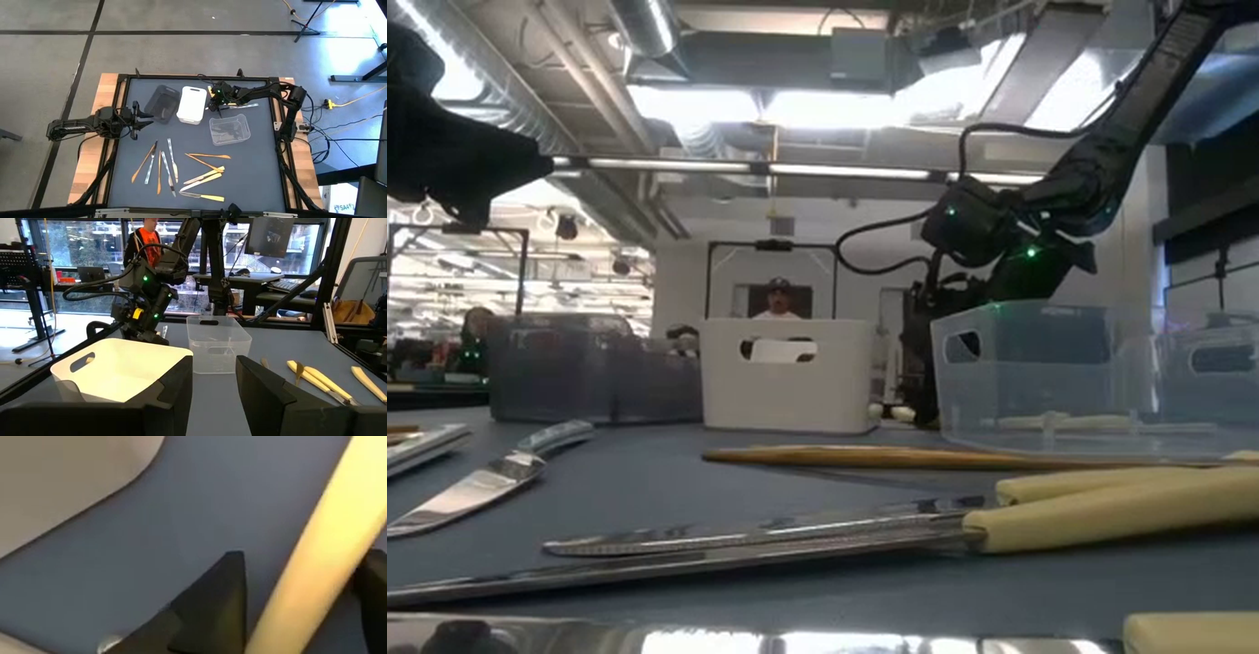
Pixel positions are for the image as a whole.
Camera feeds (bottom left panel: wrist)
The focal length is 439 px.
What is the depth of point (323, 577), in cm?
9.3
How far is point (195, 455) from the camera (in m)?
0.111
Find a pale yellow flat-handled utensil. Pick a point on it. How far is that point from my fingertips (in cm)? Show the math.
Where the fingertips would meet: at (298, 581), depth ~ 10.9 cm
Pale yellow flat-handled utensil: at (357, 497), depth ~ 9.4 cm
Forward = object depth - fingertip depth = 9.4 - 10.9 = -1.5 cm
Right of the fingertips ~ 1.1 cm
Down from the fingertips ~ -2.0 cm
Distance = sqrt(forward**2 + right**2 + down**2) = sqrt((-1.5)**2 + 1.1**2 + (-2.0)**2) = 2.7 cm
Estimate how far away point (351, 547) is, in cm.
9.3
